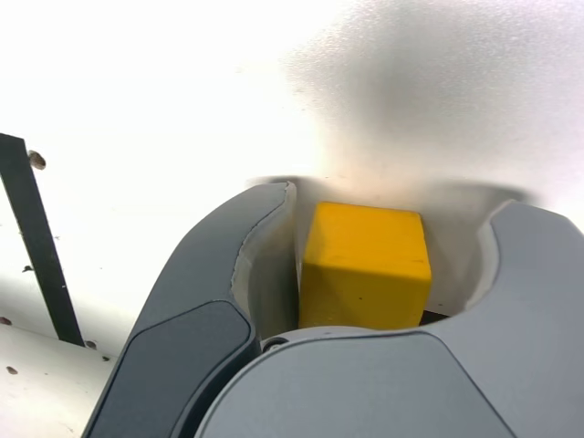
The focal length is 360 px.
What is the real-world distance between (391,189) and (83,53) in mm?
126

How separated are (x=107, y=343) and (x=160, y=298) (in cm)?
19.1

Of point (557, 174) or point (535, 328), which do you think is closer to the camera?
point (535, 328)

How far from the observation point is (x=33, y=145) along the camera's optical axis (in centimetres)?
15.9

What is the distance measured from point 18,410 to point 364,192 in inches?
14.82

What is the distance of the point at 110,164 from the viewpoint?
15.6cm

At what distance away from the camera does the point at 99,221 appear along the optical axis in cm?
17.6

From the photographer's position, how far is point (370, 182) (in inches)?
5.33

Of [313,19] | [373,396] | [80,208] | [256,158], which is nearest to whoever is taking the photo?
[373,396]

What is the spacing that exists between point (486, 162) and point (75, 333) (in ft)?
0.84

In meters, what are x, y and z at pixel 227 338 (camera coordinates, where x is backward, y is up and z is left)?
(-0.068, -0.023, 0.012)

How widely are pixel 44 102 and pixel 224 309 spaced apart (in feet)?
0.43

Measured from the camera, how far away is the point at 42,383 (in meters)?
0.28

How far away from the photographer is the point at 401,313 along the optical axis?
0.11 meters

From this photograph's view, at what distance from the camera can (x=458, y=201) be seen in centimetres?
13.2

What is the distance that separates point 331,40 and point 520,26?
2.12 inches

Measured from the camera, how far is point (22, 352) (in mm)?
263

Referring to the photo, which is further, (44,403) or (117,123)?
(44,403)

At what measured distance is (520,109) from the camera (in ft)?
0.37

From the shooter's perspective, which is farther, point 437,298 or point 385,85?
point 437,298

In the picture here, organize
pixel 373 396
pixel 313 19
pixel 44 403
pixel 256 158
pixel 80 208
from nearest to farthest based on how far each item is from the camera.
1. pixel 373 396
2. pixel 313 19
3. pixel 256 158
4. pixel 80 208
5. pixel 44 403

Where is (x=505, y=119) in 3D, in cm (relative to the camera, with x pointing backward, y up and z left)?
(-11.4, 3.2, -7.0)

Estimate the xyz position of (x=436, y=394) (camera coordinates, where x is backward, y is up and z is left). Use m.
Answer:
(-0.051, -0.025, -0.021)
